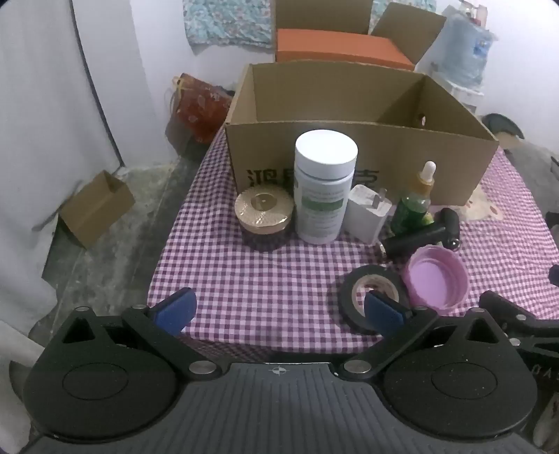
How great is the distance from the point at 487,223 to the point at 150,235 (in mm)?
924

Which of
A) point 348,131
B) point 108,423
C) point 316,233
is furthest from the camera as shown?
point 316,233

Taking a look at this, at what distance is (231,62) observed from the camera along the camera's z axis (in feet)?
3.939

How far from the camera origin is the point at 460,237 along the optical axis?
0.263 m

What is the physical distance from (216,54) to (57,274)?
4.250 feet

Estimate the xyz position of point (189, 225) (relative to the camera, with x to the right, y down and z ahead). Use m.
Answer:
(-0.103, -0.006, 0.284)

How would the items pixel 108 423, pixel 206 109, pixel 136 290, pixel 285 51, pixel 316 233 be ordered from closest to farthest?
1. pixel 108 423
2. pixel 316 233
3. pixel 285 51
4. pixel 136 290
5. pixel 206 109

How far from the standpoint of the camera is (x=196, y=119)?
0.921 metres

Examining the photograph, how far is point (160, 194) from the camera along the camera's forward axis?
96.5cm

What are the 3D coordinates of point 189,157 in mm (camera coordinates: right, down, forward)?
(-408, -326, 1108)

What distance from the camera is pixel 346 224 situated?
26.6cm

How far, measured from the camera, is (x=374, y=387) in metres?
0.052

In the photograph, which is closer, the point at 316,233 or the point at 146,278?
the point at 316,233

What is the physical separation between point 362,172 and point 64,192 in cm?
109.1

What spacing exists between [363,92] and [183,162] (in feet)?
2.986

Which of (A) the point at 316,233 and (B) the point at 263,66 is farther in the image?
(B) the point at 263,66

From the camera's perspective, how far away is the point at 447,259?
0.754 feet

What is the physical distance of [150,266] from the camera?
763mm

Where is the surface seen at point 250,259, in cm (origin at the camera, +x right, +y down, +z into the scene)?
(-2.9, 2.9, 25.5)

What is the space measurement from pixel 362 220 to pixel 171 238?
0.201m

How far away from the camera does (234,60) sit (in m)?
1.190

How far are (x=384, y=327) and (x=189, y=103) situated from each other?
1.021 metres

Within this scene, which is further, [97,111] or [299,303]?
[97,111]
